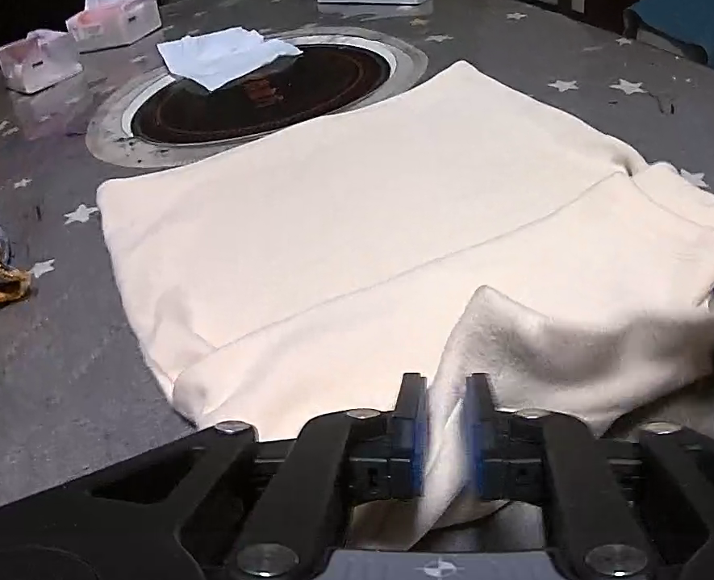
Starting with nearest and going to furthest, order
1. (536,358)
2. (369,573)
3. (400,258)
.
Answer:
(369,573), (536,358), (400,258)

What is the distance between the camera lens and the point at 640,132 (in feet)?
1.160

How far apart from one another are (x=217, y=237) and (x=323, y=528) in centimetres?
25.4

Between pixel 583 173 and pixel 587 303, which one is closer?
pixel 587 303

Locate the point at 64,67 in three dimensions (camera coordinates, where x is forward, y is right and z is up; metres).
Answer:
(0.672, -0.386, 0.273)

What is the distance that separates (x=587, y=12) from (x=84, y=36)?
2.343 metres

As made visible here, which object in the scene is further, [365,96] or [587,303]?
[365,96]

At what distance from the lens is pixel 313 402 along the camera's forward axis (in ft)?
0.657

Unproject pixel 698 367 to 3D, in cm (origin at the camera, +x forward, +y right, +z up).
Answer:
(18.3, 11.7, -2.9)

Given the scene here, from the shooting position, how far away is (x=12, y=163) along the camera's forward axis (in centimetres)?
48.2

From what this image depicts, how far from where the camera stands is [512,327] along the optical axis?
0.158 m

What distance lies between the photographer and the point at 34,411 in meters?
0.239

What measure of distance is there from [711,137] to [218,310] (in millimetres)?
322

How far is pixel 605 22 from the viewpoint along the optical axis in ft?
7.678

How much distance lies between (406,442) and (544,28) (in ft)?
1.845

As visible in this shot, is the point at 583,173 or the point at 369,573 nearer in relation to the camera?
the point at 369,573

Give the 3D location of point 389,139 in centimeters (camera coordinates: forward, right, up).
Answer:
(37.1, 1.9, 9.5)

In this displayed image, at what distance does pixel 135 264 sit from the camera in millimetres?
299

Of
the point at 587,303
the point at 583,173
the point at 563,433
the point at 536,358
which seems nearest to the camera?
the point at 563,433

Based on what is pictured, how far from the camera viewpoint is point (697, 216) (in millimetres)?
245

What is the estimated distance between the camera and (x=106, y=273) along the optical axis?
0.314 metres

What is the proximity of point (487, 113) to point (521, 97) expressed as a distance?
0.100 feet

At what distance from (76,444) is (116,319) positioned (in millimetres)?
76
